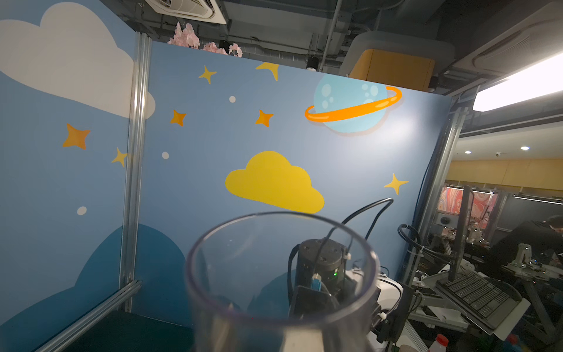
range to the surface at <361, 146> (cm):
67.2
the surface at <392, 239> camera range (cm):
71.4
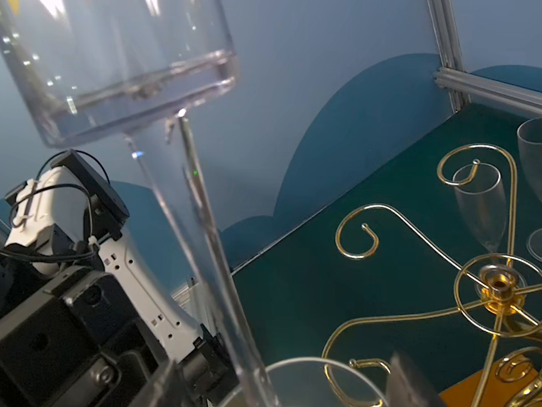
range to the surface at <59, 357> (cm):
15.9
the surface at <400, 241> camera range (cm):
72.5
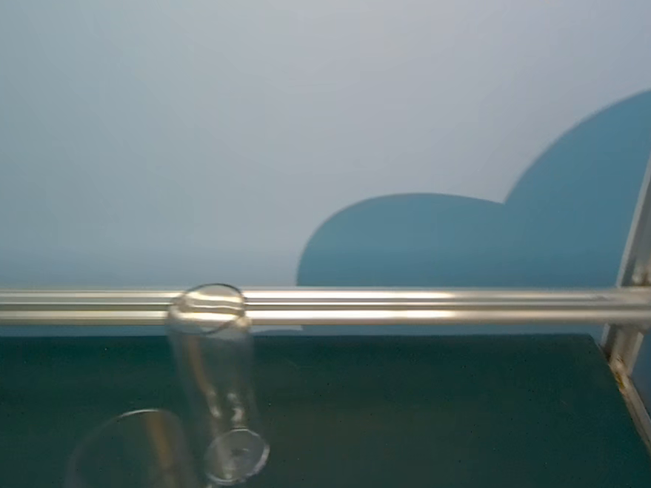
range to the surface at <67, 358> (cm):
68.5
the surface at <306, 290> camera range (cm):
62.6
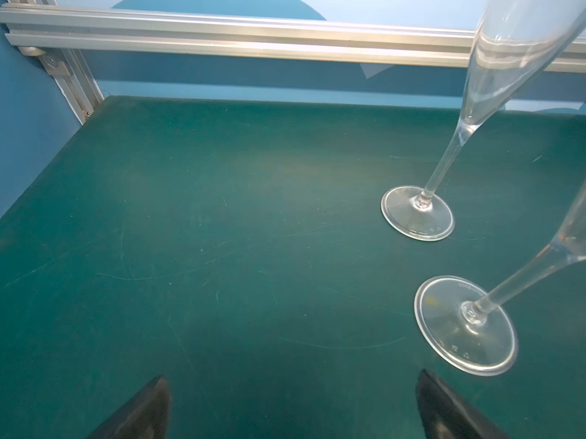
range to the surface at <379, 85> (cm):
36.5
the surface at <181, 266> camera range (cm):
19.3
